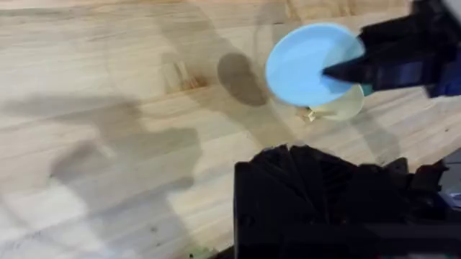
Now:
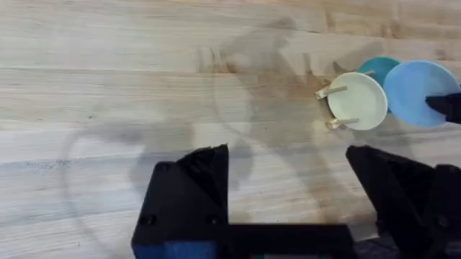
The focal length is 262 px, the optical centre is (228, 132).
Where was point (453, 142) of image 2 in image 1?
[409, 106]
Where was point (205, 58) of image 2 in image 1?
[170, 76]
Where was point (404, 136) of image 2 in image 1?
[369, 111]
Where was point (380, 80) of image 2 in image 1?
hidden
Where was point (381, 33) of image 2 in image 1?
[340, 12]
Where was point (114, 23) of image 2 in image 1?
[52, 56]
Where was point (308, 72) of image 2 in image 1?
hidden
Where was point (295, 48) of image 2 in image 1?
[262, 45]
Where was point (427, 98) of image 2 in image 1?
moved
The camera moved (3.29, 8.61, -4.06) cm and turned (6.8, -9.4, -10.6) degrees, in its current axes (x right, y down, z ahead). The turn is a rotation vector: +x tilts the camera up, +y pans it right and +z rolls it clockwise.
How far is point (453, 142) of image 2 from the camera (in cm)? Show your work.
In image 1: (409, 106)
Lens distortion: small
Without the rotation = (409, 106) rotated by (-6.8, 9.4, 10.6) degrees = (481, 179)
Disparity in y = 179 − 142 = 37 px
Pixels from centre = 179 − 132 = 47 px
Depth = (focal length × move down − pixels from centre × move ahead) / disparity = (262 × 8.61 − 47 × (-4.06)) / 37 = (2255.82 − (-190.82)) / 37 = 2446.64 / 37 = 66.1 cm
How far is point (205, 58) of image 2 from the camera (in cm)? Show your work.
In image 1: (170, 76)
Lens distortion: small
Without the rotation = (170, 76) rotated by (-6.8, 9.4, 10.6) degrees = (222, 103)
Disparity in y = 103 − 58 = 45 px
Pixels from centre = 103 − 132 = -29 px
Depth = (focal length × move down − pixels from centre × move ahead) / disparity = (262 × 8.61 − (-29) × (-4.06)) / 45 = (2255.82 − 117.74) / 45 = 2138.08 / 45 = 47.5 cm
